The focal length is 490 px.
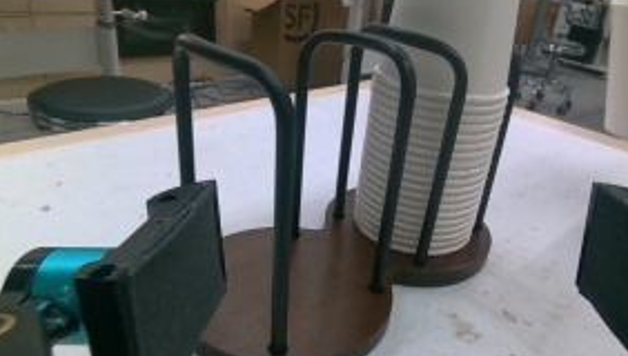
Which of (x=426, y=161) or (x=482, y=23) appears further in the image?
(x=426, y=161)

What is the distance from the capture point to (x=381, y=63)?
258 millimetres

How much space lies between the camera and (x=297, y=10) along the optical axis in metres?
2.698

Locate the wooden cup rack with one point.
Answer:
(297, 305)

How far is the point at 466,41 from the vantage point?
9.10 inches

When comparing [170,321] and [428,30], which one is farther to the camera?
[428,30]

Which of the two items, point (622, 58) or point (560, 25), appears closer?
point (622, 58)

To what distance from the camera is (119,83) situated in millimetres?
1316

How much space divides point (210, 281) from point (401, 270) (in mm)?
181

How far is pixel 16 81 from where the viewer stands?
218.4cm

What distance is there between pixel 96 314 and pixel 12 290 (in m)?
0.020

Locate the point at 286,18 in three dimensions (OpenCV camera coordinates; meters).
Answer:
(-0.141, -0.857, 2.686)

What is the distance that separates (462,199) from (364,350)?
4.02 inches

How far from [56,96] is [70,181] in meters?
0.937

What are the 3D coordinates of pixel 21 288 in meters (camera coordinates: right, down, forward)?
(-0.046, 0.018, 0.080)

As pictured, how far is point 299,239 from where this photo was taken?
0.928ft

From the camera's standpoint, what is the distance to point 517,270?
11.35 inches

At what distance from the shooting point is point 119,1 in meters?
2.492
